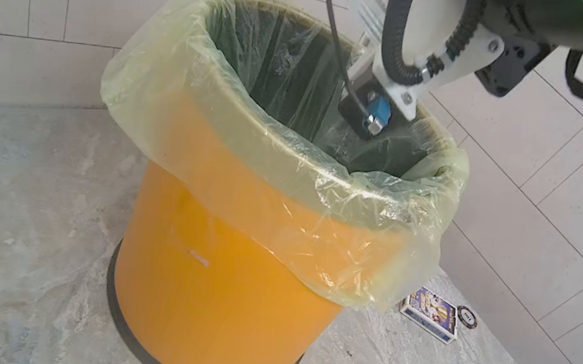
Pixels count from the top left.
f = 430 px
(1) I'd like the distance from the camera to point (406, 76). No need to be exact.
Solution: Roughly 26 centimeters.
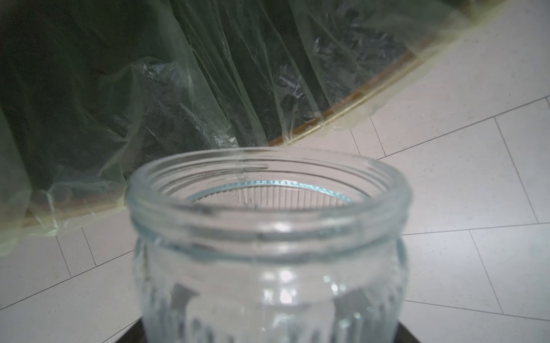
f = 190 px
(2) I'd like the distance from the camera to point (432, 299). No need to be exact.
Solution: Roughly 34 centimeters.
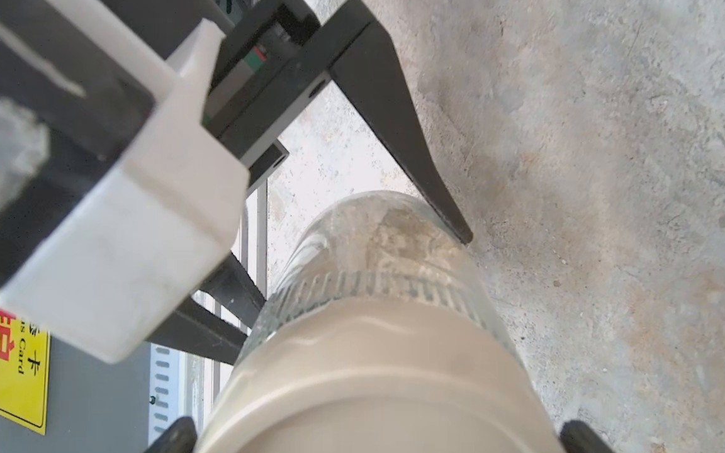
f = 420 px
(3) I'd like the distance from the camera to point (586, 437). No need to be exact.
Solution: Roughly 9 centimeters.
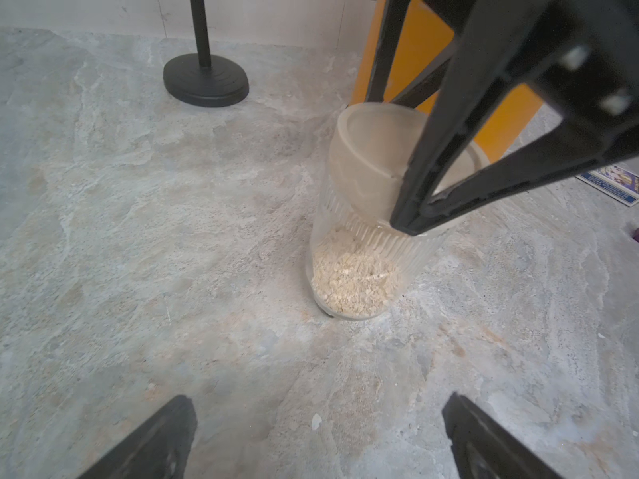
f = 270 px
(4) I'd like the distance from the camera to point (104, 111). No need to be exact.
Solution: Roughly 32 centimeters.
